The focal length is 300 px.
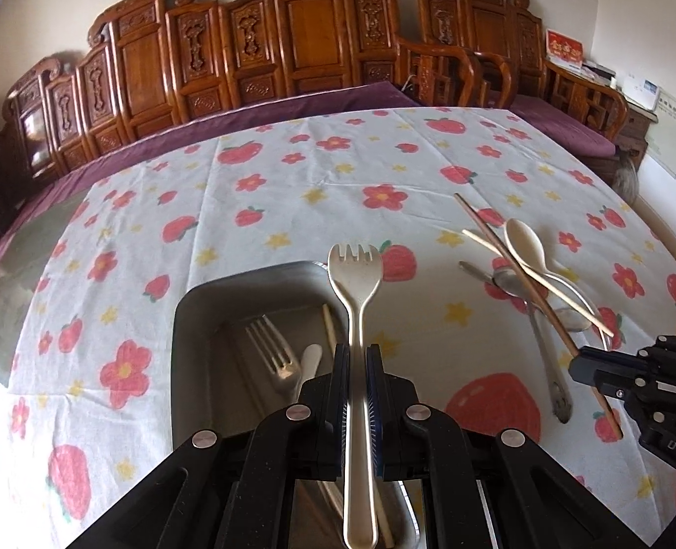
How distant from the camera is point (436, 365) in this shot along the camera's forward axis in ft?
0.710

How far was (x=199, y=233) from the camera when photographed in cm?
33.9

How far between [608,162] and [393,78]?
3.153 ft

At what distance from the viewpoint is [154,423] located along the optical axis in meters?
0.194

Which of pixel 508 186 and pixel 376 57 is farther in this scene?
pixel 376 57

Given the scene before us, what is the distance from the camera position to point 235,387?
215mm

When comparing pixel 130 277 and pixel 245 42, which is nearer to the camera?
pixel 130 277

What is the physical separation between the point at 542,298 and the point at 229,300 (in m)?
0.274

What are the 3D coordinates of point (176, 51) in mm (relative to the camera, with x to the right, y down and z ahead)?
(-652, -870, 827)

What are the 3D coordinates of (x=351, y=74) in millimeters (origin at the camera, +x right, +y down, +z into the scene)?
(41, -796, 1024)

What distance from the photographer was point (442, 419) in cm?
7.4

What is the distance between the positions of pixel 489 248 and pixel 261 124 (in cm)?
80.7

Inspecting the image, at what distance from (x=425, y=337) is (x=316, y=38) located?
119.1cm

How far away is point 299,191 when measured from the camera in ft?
1.236

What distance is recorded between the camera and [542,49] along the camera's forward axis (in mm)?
953

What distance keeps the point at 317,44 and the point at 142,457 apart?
128.4 centimetres

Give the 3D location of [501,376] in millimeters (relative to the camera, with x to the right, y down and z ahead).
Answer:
(127, 80, 203)

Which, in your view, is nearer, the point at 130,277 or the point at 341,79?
the point at 130,277

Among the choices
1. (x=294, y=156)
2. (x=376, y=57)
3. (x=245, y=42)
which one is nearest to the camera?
(x=294, y=156)

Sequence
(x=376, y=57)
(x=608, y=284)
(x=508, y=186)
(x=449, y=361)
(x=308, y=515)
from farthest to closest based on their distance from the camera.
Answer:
(x=376, y=57) → (x=508, y=186) → (x=608, y=284) → (x=449, y=361) → (x=308, y=515)

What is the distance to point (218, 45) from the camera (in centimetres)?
85.8

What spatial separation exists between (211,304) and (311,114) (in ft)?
2.696

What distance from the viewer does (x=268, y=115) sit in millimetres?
890
